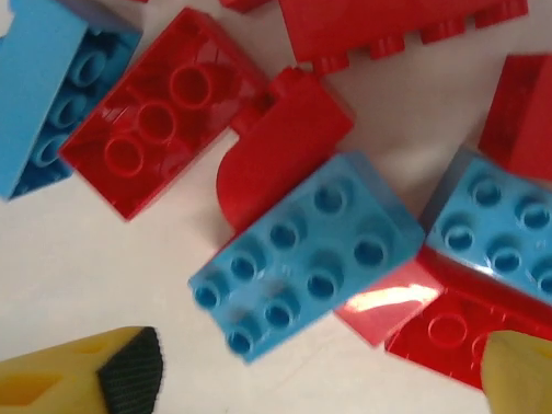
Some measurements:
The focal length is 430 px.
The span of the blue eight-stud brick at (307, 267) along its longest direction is 65 mm.
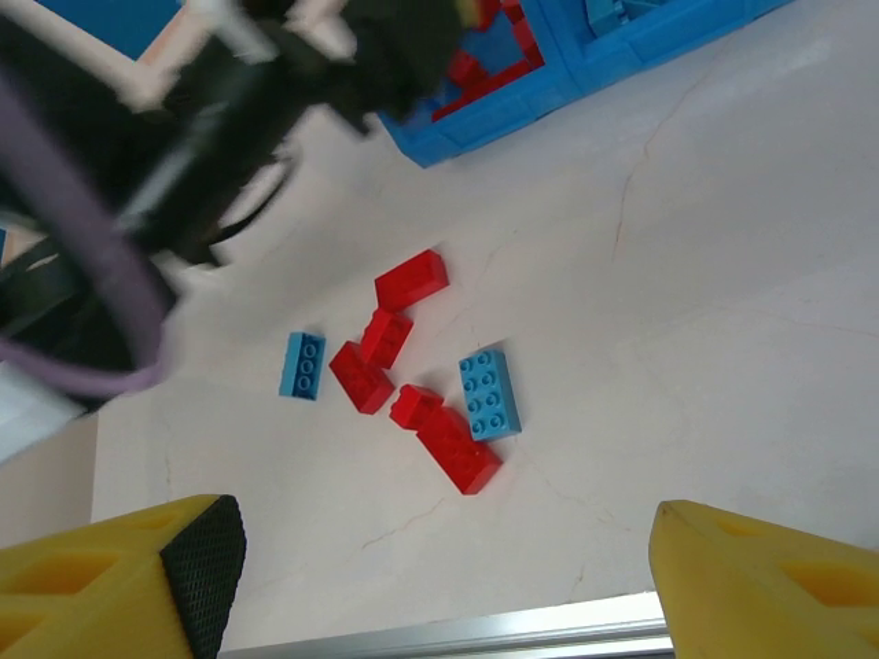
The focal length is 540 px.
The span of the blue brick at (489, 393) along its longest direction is 67 mm.
